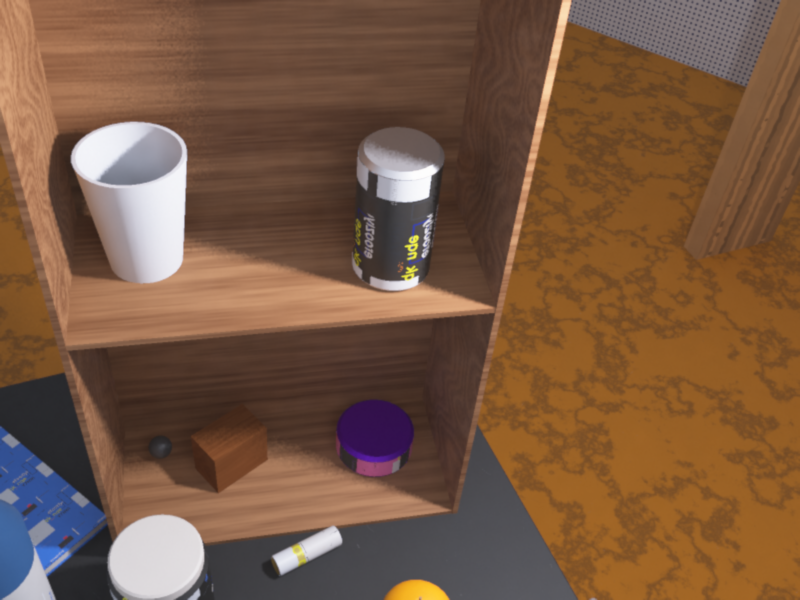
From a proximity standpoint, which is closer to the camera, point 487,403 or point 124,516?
point 124,516

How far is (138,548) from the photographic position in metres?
0.798

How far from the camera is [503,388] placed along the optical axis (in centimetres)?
202.7

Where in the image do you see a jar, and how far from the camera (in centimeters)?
(159,562), 79.0 centimeters

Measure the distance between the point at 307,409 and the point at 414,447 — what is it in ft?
0.432

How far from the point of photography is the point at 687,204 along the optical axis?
100.88 inches

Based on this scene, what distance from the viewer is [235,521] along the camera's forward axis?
3.060ft

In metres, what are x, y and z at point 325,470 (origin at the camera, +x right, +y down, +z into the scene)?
(-0.081, 0.186, 0.985)

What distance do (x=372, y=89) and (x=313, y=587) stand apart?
0.484m

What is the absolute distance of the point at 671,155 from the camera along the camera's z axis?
2.730m

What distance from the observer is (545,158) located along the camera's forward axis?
2.668m

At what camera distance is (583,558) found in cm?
173.9

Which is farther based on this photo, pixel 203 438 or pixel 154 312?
pixel 203 438

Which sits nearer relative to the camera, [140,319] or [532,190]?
[140,319]

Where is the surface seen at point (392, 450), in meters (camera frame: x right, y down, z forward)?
(-0.008, 0.161, 0.968)

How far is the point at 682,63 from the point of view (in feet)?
10.277

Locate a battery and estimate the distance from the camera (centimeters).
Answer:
(306, 550), 90.0 centimeters

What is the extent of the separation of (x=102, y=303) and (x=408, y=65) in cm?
31.4

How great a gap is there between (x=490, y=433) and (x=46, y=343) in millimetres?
1003
